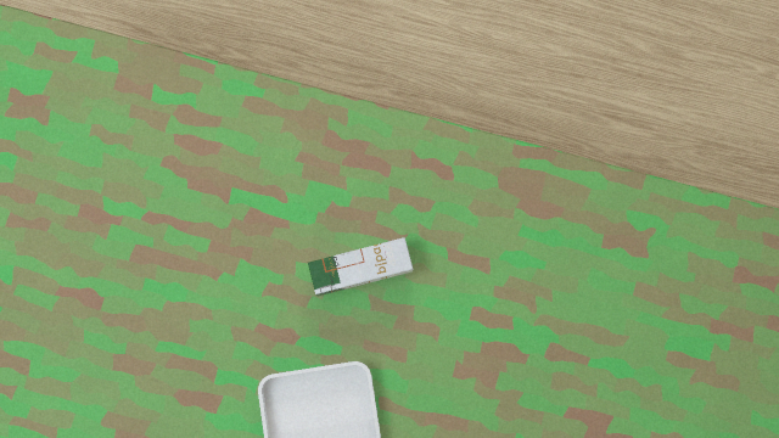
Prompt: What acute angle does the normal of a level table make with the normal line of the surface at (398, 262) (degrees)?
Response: 0

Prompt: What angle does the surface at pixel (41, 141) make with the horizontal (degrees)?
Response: 0

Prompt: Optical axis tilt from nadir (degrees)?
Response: 7

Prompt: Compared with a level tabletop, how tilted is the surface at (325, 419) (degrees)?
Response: 0

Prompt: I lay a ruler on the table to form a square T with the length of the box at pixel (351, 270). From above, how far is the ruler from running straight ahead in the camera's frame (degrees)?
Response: 15

